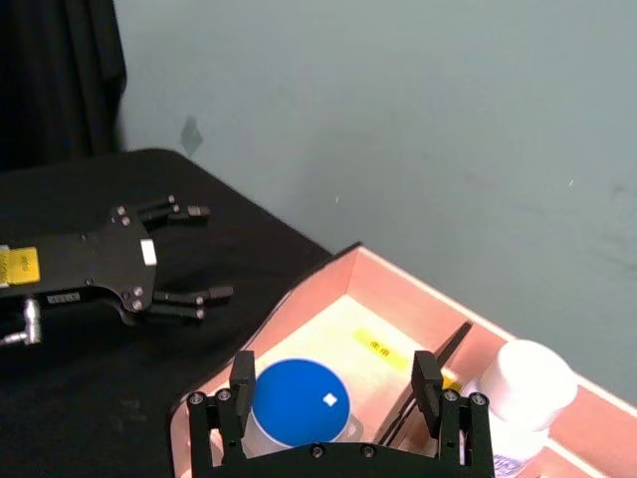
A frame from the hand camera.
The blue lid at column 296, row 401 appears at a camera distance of two hundred two millimetres.
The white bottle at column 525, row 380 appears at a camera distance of one hundred seventy-five millimetres.
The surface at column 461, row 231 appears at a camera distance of four hundred thirty millimetres.
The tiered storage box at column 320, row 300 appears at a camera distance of three hundred twenty-seven millimetres.
